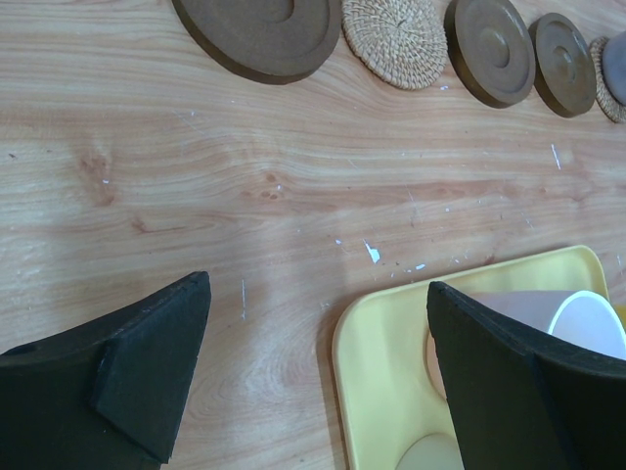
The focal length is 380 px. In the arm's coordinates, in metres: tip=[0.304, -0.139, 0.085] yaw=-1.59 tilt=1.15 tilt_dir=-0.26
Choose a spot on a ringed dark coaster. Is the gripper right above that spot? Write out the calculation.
Ringed dark coaster: at (270, 41)
Going straight down, the gripper lands at: (255, 295)
Error right in the image ≈ -0.006 m (measured parallel to the ground, though from here the point appears right of the landing spot)
Error up in the image ≈ 0.152 m
Image right, in the arm's axes = (cos(yaw), sin(yaw)) = (cos(-1.59), sin(-1.59)) = (-0.019, -1.000)
Image up, in the arm's axes = (-sin(yaw), cos(yaw)) = (1.000, -0.019)
Move = error right × image right + error up × image up = -0.006 × (-0.019, -1.000) + 0.152 × (1.000, -0.019) = (0.152, 0.003) m
New position = tip + move = (0.304, -0.139) + (0.152, 0.003) = (0.456, -0.136) m
Distance to move = √(0.152² + 0.003²) = 0.152 m
Lined up (within 0.02 m)? 0.152 ≥ 0.02, so no
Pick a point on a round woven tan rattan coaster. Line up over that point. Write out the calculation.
Round woven tan rattan coaster: at (396, 36)
Going straight down, the gripper lands at: (255, 295)
Error right in the image ≈ 0.093 m
Error up in the image ≈ 0.197 m
Image right, in the arm's axes = (cos(yaw), sin(yaw)) = (cos(-1.59), sin(-1.59)) = (-0.019, -1.000)
Image up, in the arm's axes = (-sin(yaw), cos(yaw)) = (1.000, -0.019)
Move = error right × image right + error up × image up = 0.093 × (-0.019, -1.000) + 0.197 × (1.000, -0.019) = (0.195, -0.097) m
New position = tip + move = (0.304, -0.139) + (0.195, -0.097) = (0.499, -0.236) m
Distance to move = √(0.195² + (-0.097)²) = 0.218 m
Already lined up (within 0.02 m)? 0.218 ≥ 0.02, so no
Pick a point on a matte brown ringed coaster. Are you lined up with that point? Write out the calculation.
Matte brown ringed coaster: at (565, 72)
Going straight down, the gripper lands at: (255, 295)
Error right in the image ≈ 0.319 m
Error up in the image ≈ 0.248 m
Image right, in the arm's axes = (cos(yaw), sin(yaw)) = (cos(-1.59), sin(-1.59)) = (-0.019, -1.000)
Image up, in the arm's axes = (-sin(yaw), cos(yaw)) = (1.000, -0.019)
Move = error right × image right + error up × image up = 0.319 × (-0.019, -1.000) + 0.248 × (1.000, -0.019) = (0.242, -0.324) m
New position = tip + move = (0.304, -0.139) + (0.242, -0.324) = (0.546, -0.463) m
Distance to move = √(0.242² + (-0.324)²) = 0.404 m
Lined up (within 0.02 m)? 0.404 ≥ 0.02, so no
